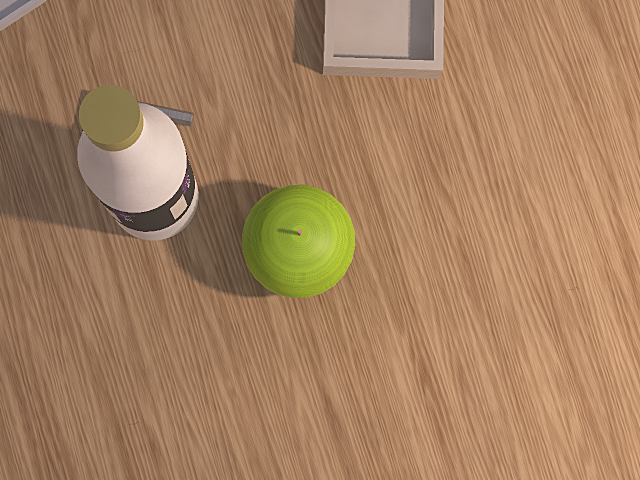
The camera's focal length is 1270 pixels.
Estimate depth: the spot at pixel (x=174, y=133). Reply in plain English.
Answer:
Measured from the camera, the spot at pixel (x=174, y=133) is 71.1 cm away.
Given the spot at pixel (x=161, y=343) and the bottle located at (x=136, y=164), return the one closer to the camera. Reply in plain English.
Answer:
Between the spot at pixel (x=161, y=343) and the bottle located at (x=136, y=164), the one that comes first in depth is the bottle located at (x=136, y=164).
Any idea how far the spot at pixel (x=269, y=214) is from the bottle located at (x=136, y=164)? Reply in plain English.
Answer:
The 3D distance between the spot at pixel (x=269, y=214) and the bottle located at (x=136, y=164) comes to 13.6 cm.
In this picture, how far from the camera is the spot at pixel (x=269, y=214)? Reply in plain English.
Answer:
The spot at pixel (x=269, y=214) has a depth from the camera of 79.3 cm.
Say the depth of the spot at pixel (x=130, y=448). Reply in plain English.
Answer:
The estimated depth of the spot at pixel (x=130, y=448) from the camera is 83.0 cm.
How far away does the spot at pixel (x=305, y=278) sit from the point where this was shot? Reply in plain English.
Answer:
The distance between the lens and the spot at pixel (x=305, y=278) is 79.2 cm.
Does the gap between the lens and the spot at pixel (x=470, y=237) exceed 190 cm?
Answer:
No
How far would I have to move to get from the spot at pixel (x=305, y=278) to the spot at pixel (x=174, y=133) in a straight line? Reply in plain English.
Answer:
A string stretched from the spot at pixel (x=305, y=278) to the spot at pixel (x=174, y=133) would measure 13.7 cm.
